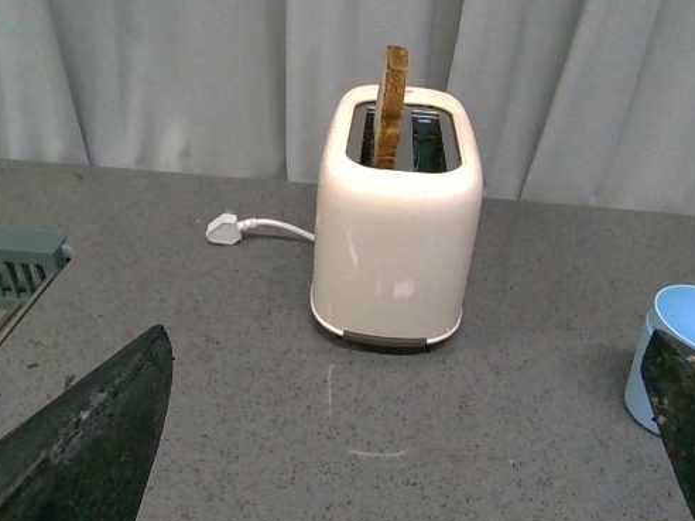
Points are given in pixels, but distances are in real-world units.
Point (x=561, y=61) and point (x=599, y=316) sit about 28.8 cm from each other.
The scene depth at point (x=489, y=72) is 62.6 cm.
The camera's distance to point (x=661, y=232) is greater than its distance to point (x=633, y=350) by 17.8 cm.
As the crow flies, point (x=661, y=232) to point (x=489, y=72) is 29.4 cm.
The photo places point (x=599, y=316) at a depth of 54.7 cm.
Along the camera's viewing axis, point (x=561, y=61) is 62.2 cm out.
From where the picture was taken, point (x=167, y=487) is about 38.1 cm away.
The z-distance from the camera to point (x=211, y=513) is 36.7 cm.
